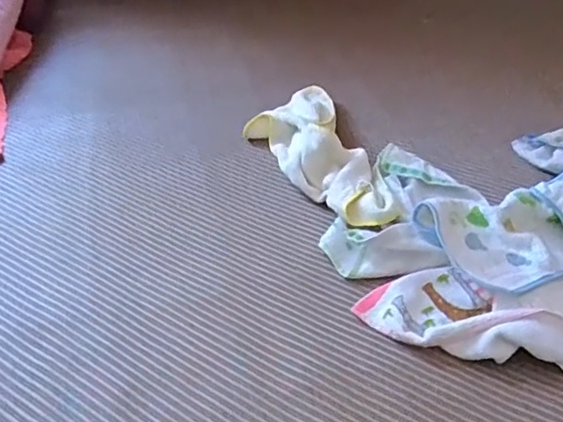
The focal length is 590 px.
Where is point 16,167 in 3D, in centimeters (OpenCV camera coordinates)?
(-41.3, -6.8, 94.7)

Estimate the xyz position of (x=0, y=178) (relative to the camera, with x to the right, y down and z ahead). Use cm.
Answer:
(-42.7, -4.9, 92.5)

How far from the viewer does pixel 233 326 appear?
68.9cm

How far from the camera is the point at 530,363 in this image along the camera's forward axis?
60.2cm

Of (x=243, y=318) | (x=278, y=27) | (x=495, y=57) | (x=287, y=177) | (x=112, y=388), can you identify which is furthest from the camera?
(x=278, y=27)

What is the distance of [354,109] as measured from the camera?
104.8cm

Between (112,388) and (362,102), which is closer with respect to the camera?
(112,388)

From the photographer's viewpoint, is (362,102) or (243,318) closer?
(243,318)

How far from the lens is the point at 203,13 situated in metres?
1.507

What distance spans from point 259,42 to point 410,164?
0.633 meters

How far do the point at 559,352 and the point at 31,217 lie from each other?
0.709 m

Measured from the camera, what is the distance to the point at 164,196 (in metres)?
0.904

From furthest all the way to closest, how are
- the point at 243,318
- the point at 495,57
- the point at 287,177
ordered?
the point at 495,57 > the point at 287,177 > the point at 243,318

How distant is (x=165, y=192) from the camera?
2.982ft

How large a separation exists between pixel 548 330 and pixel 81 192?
673 mm

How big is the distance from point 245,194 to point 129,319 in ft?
0.848

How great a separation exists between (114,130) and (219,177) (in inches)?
9.50

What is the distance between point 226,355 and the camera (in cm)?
65.5

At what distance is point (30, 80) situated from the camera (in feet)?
3.986

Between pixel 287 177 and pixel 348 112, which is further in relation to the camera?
pixel 348 112

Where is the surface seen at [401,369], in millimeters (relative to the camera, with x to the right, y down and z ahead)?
(126, 166, 614)

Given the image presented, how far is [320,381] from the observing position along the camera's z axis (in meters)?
0.615

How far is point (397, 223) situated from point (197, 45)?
2.581 feet
